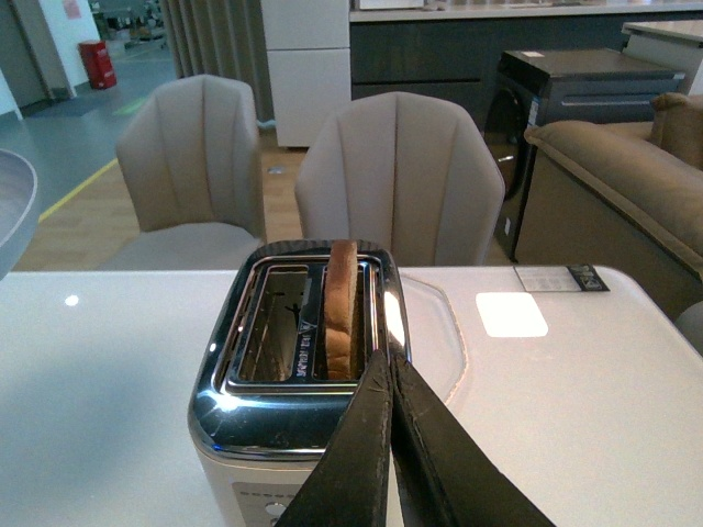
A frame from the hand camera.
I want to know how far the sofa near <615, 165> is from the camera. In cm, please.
125.8 centimeters or so.
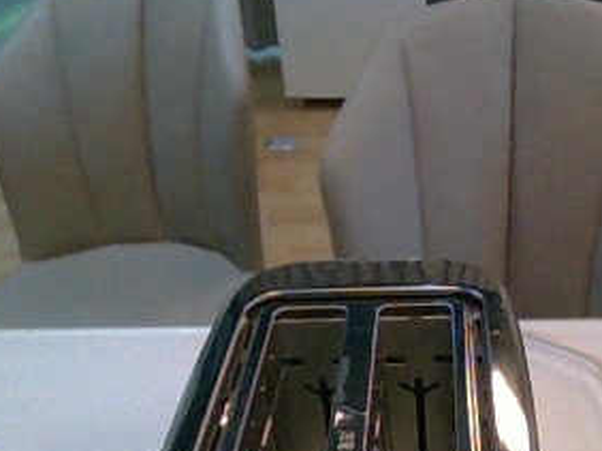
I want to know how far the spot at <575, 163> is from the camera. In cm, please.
108.4 centimeters or so.
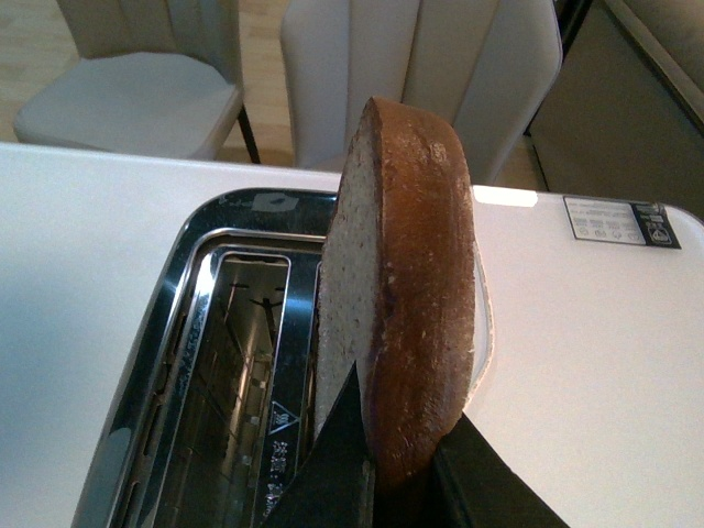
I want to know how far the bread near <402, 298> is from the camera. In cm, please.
7.0 centimeters or so.
